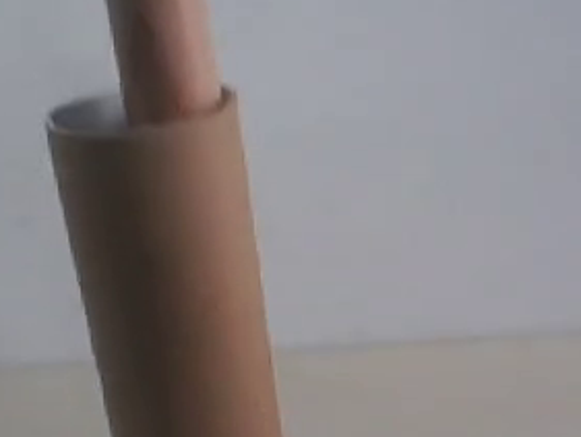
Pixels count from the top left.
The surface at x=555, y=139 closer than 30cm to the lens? No.
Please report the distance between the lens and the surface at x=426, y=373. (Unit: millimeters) That's 659mm.
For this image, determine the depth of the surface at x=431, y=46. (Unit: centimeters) Around 61.7cm.
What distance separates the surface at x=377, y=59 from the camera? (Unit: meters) Depth: 0.626m.
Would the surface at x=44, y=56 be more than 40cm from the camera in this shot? Yes.
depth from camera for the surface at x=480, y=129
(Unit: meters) Maybe 0.630m.
